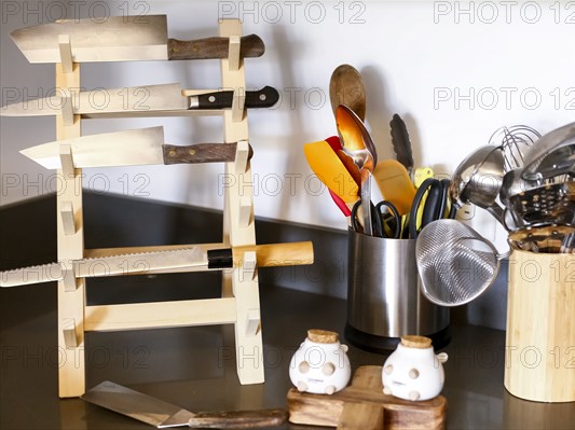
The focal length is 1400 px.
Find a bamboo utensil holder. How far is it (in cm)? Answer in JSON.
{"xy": [564, 324], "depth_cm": 162.7}
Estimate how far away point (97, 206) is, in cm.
225.4
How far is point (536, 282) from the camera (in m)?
1.62
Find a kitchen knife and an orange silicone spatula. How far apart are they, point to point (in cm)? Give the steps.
Kitchen knife: pixel (123, 41), depth ≈ 172.0 cm
Orange silicone spatula: pixel (331, 170), depth ≈ 180.4 cm
Difference in the image plane ≈ 30.0 cm
Depth difference = 180.4 − 172.0 = 8.4 cm
Straight-line distance = √(difference in the image plane² + depth difference²) = √(30.0² + 8.4²) = 31.2 cm
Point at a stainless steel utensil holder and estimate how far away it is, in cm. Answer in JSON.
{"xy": [388, 295], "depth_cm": 177.7}
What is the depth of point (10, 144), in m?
2.10
